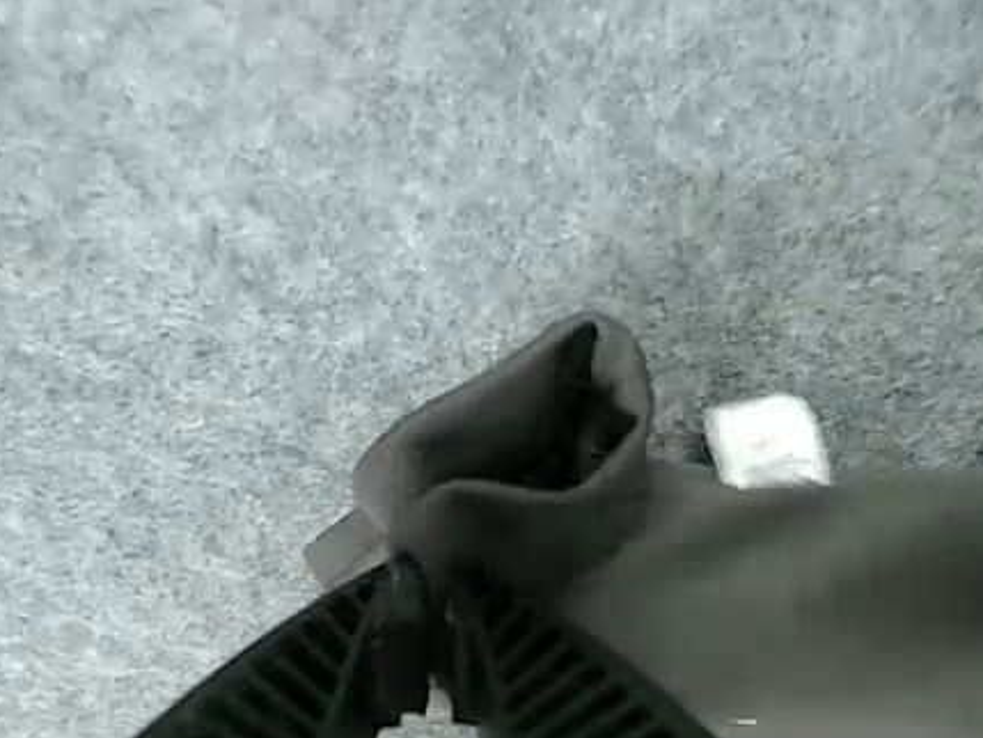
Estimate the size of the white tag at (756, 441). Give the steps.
Physical span ≈ 1.9 cm
Opposite edges: (709, 445), (821, 437)
Span in the image = sqrt((821 - 709)^2 + (445 - 437)^2) = 112 px
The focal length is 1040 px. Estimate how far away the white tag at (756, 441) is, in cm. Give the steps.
Depth = focal length * physical span / span in the image = 1040 * 1.9 / 112 = 17.6 cm
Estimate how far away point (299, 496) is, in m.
0.182
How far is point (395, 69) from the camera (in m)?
0.153
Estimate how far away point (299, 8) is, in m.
0.150
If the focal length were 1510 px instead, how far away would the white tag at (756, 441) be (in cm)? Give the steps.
Depth = focal length * physical span / span in the image = 1510 * 1.9 / 112 = 25.6 cm
